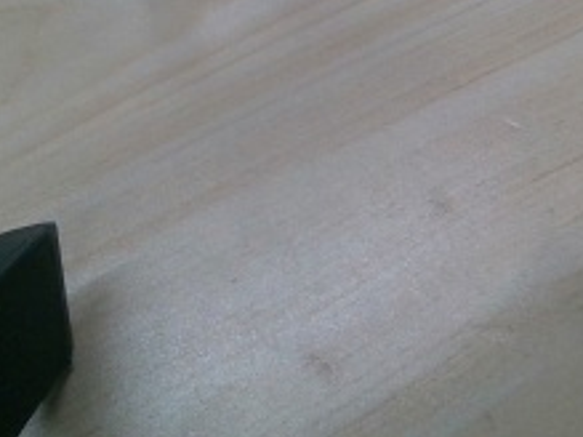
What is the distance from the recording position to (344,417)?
120 mm

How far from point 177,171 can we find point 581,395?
0.10m

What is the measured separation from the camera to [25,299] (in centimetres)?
8.3

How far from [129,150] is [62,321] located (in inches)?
2.44

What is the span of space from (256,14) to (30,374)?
117 mm

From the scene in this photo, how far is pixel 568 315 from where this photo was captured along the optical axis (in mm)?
129

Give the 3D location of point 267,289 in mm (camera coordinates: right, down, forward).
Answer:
(-5, 16, 131)

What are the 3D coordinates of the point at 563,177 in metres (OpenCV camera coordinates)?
(0.068, -0.010, 0.144)

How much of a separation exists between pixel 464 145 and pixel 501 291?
39 mm

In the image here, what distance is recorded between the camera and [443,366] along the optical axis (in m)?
0.12

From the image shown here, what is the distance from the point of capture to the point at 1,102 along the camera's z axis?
152 mm

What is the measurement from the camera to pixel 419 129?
14.9 centimetres

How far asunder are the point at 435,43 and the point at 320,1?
0.04m

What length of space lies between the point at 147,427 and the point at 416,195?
8.0 cm

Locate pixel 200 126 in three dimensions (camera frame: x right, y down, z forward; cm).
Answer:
(-2.3, -2.4, 14.9)

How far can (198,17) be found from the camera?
0.16 metres

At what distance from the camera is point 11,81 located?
0.15 metres

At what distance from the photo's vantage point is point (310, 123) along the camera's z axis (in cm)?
14.9
